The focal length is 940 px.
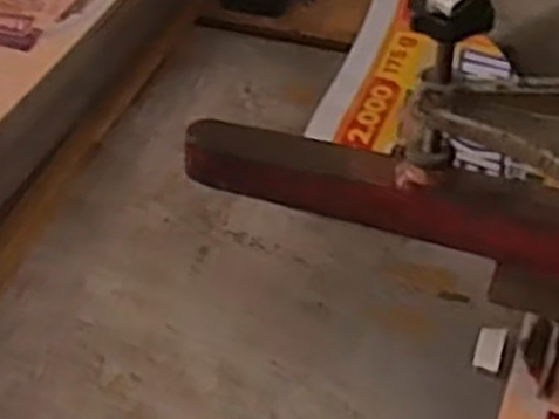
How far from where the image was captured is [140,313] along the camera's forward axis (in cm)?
52.3

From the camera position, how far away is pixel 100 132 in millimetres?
625

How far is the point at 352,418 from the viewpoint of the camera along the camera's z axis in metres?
0.481

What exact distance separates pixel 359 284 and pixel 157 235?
124 millimetres

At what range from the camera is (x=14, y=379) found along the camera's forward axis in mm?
486

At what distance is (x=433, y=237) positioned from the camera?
48.9 cm

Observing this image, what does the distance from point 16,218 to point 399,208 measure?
234mm

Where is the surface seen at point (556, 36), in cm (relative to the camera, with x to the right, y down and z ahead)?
(13.0, -8.3, 47.5)

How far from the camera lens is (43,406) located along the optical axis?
477 mm

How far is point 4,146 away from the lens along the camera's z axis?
0.549 metres

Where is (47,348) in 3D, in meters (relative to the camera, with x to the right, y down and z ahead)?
(-0.127, 0.076, 0.498)

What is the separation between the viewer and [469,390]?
0.491 meters

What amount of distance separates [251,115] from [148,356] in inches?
8.46

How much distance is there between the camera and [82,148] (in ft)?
2.013

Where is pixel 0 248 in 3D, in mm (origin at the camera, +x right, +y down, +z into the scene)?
(-167, 23, 543)

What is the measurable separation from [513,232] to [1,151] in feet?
0.956

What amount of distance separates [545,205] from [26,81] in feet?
1.012

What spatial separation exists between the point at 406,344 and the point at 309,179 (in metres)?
0.102
